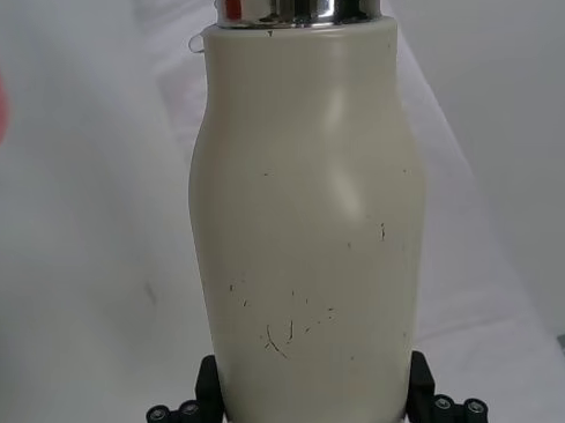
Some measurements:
Which is farther out, the surface at <471, 110> or the thermos near <307, 225>?
The surface at <471, 110>.
Need depth of the surface at <505, 171> from the camera.
Approx. 65.0 centimetres.
How far back from the lens is the surface at <185, 116>?
Approx. 61.8 centimetres.
Tell me the distance between the camera and the surface at <551, 366>.
Approx. 46.7 centimetres.
does the surface at <181, 369> exceed 20 centimetres in distance from the camera
Write 1 for yes and 0 for no.
1
